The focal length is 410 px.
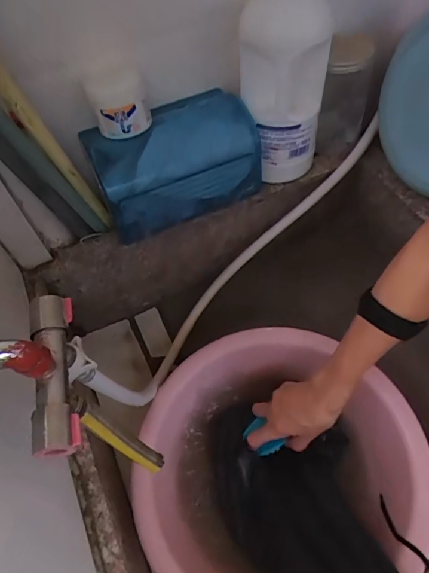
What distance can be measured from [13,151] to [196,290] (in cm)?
41.6

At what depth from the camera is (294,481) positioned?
542 millimetres

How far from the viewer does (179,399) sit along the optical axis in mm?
579

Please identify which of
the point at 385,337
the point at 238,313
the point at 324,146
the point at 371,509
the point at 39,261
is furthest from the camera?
the point at 238,313

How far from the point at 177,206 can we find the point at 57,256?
0.182m

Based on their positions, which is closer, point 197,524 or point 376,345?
point 376,345

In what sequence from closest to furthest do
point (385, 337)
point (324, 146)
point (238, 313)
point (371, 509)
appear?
1. point (385, 337)
2. point (371, 509)
3. point (324, 146)
4. point (238, 313)

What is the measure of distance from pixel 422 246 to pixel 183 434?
15.36 inches

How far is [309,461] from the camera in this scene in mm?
562

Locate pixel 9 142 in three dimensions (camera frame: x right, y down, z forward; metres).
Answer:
(-0.216, -0.152, 0.436)

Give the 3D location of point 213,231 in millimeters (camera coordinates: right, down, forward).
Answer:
(-2, -87, 649)

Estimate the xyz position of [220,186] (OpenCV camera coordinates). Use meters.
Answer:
(0.008, -0.136, 0.562)

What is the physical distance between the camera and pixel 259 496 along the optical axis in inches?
20.84

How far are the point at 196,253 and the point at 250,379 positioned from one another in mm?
225

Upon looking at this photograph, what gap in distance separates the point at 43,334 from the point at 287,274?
485mm

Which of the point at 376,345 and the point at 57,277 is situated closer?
the point at 376,345

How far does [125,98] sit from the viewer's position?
482 mm

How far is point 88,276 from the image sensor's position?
0.605m

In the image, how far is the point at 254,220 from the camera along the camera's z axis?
0.661m

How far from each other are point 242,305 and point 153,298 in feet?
0.524

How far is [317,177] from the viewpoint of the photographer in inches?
25.37

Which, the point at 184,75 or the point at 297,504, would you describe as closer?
the point at 297,504

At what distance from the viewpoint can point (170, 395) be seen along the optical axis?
0.569m
